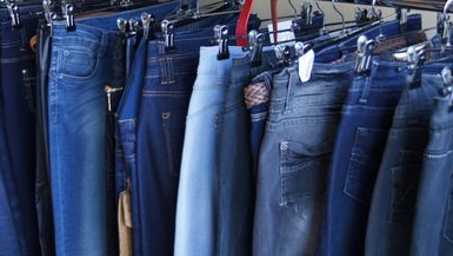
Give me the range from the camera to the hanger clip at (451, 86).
Looking through the camera, the hanger clip at (451, 86) is about 114.4 centimetres away.
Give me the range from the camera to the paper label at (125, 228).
Looking through the camera, the paper label at (125, 228) is about 165.4 centimetres away.
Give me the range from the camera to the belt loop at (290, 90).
Looking through the camera, the belt loop at (290, 90) is about 129.3 centimetres away.
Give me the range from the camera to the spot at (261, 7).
Looking through the camera, the spot at (261, 7) is about 227.6 centimetres away.
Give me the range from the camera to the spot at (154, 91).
Looking through the camera, the spot at (154, 91) is about 153.1 centimetres away.
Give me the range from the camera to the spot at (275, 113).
Looking through the camera, the spot at (275, 113) is about 130.3 centimetres away.
